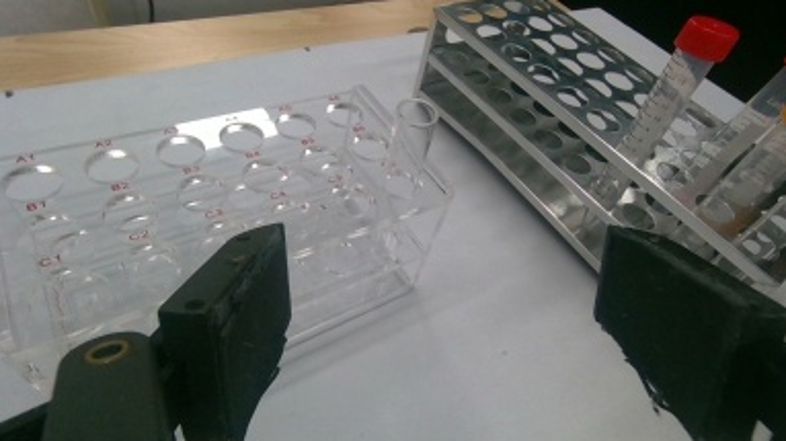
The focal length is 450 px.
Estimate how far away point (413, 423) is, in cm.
19.5
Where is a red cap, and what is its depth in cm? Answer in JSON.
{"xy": [706, 35], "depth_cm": 18.2}
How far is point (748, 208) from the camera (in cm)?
21.6
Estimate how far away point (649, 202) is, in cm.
23.1
